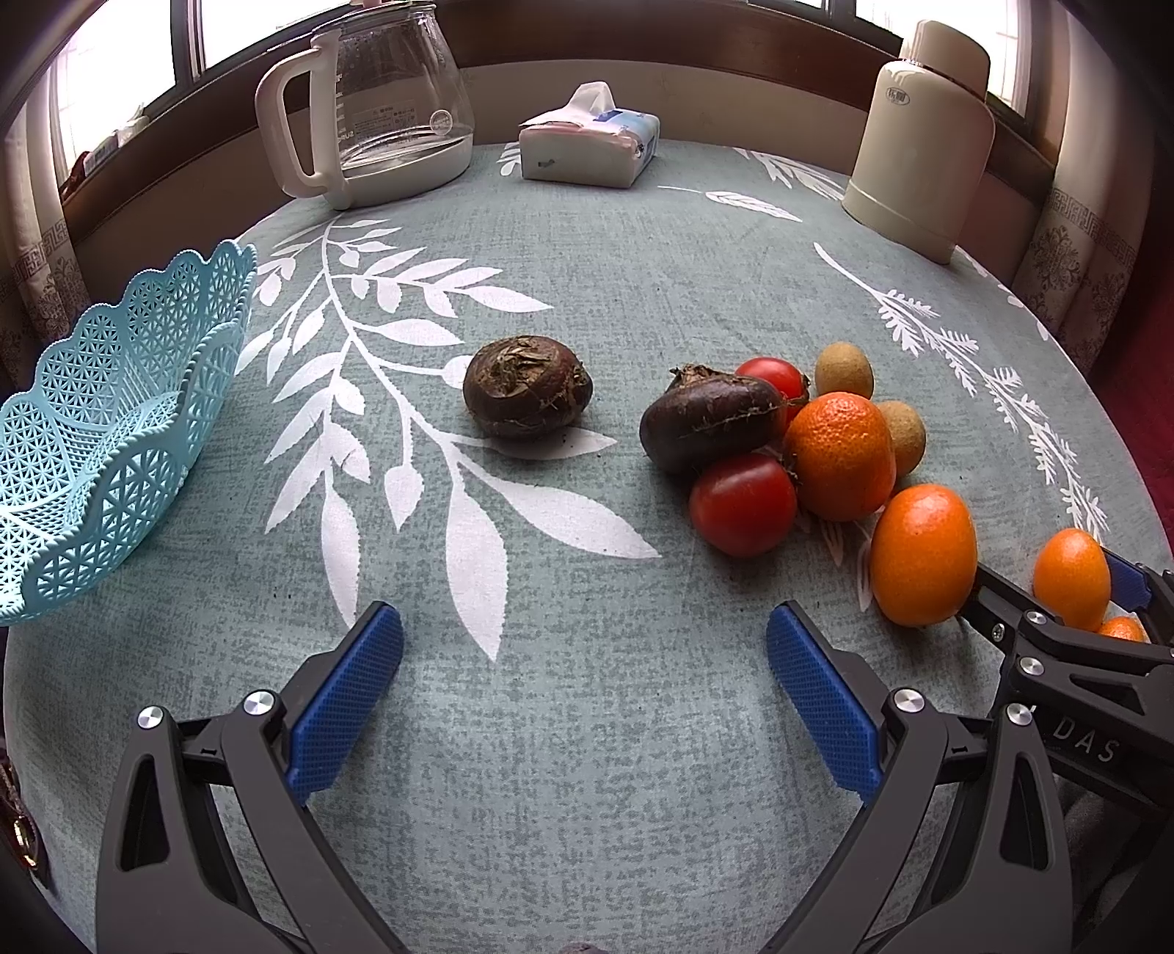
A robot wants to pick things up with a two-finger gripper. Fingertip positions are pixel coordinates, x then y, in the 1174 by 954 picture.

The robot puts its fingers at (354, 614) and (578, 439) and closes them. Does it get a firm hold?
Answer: No

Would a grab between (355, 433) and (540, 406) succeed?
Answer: No

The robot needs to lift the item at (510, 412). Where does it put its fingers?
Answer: [[434, 409], [622, 385]]

